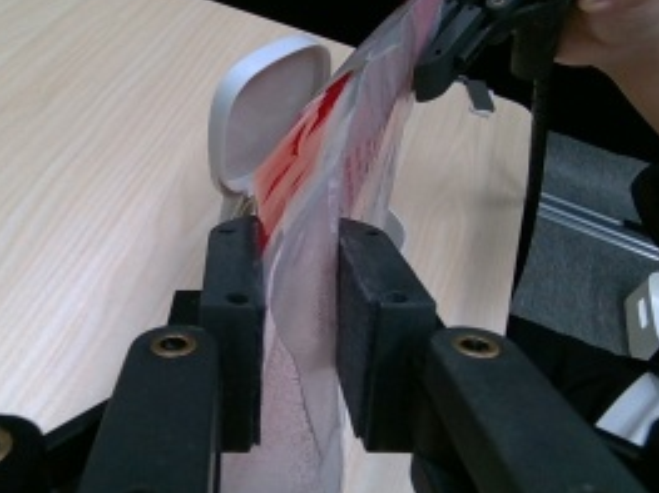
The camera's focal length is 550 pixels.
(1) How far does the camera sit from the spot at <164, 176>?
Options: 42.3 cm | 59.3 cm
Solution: 42.3 cm
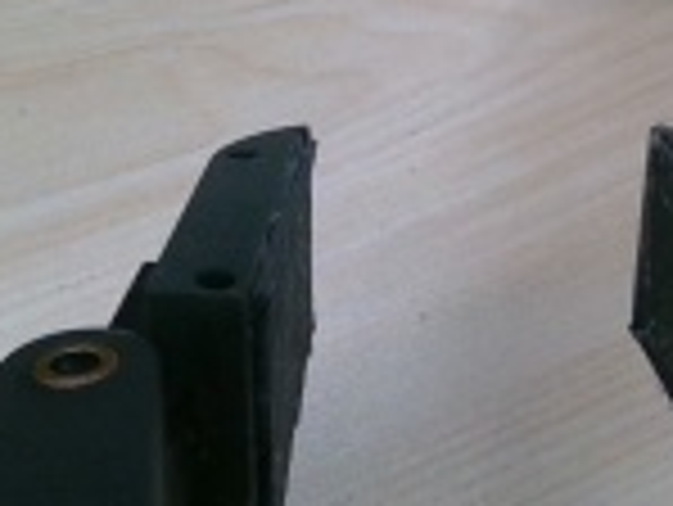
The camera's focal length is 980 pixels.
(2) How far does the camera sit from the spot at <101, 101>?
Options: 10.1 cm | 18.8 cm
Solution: 18.8 cm
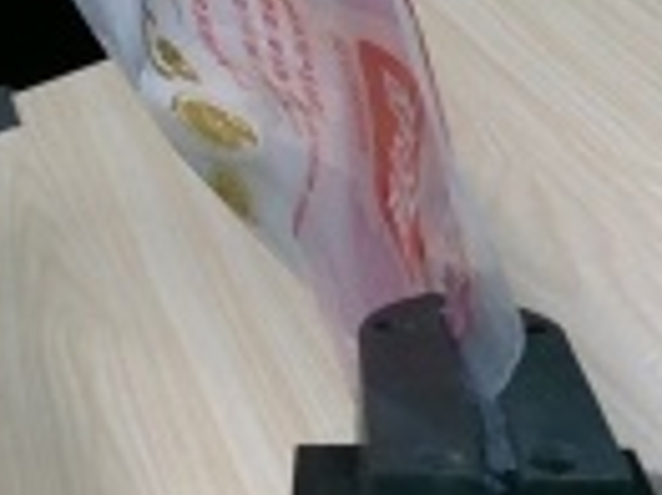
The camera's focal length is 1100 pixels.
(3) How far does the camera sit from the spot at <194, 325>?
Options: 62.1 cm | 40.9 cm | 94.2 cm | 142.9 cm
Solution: 40.9 cm
